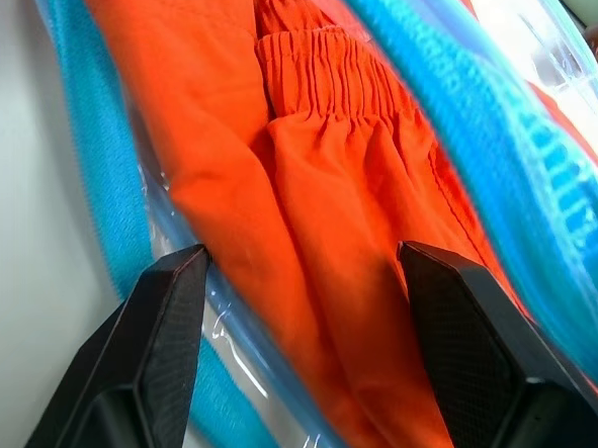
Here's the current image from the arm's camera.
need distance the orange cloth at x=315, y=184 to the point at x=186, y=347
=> 4.9 cm
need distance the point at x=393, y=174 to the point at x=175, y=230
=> 6.5 cm
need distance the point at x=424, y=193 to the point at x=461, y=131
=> 2.6 cm
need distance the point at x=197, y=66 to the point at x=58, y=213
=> 5.1 cm
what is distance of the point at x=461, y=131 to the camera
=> 10.5 cm
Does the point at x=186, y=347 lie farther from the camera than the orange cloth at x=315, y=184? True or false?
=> false
